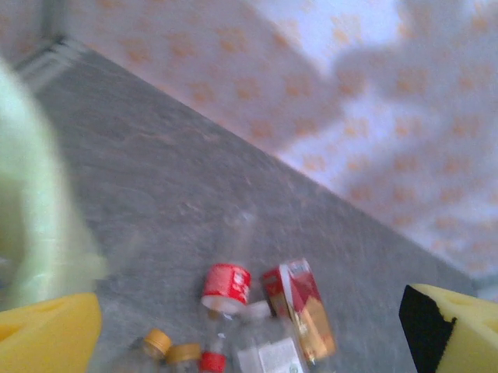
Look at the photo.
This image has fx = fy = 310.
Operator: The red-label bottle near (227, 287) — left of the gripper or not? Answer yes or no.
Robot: yes
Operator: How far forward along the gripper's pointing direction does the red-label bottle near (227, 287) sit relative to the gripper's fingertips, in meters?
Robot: Around 0.234 m forward.
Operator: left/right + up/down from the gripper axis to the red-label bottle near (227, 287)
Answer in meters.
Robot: It's 0.028 m left and 0.220 m down in the gripper's frame.
